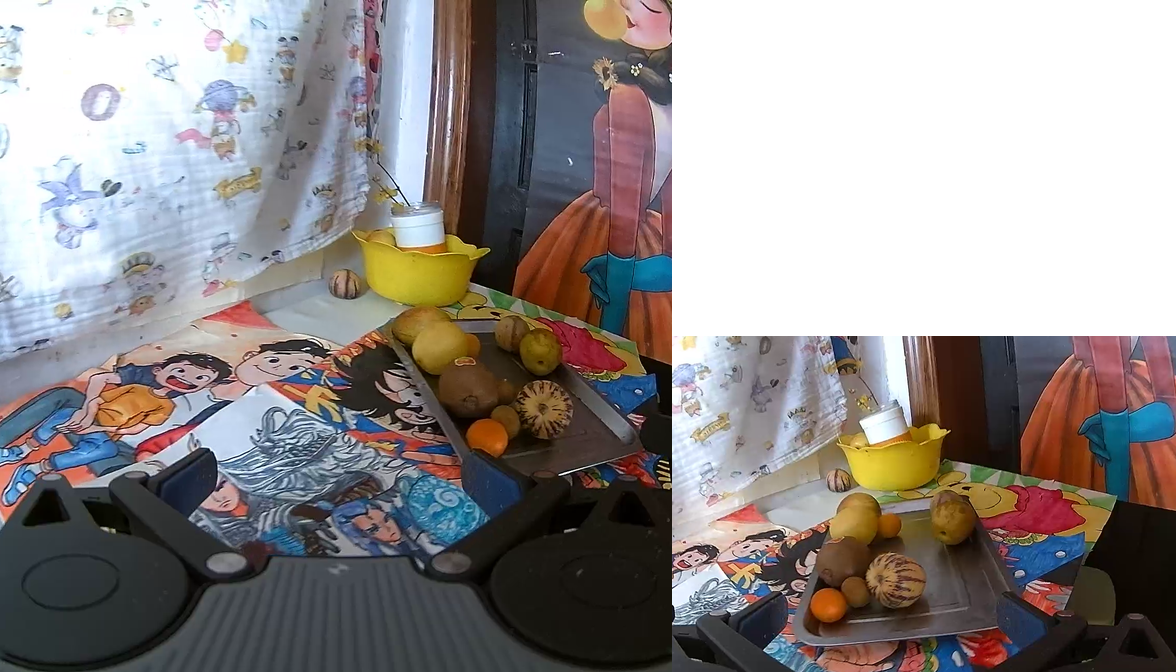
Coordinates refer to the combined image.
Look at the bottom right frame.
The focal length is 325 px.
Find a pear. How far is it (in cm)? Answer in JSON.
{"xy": [952, 518], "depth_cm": 36.4}
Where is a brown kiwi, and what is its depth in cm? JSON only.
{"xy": [844, 560], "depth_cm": 31.7}
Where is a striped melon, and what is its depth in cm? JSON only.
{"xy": [895, 580], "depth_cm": 27.1}
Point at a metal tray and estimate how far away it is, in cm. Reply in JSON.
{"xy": [957, 587], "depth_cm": 31.1}
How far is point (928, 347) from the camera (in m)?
0.624
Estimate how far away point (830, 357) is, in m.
0.575
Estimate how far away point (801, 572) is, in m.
0.376
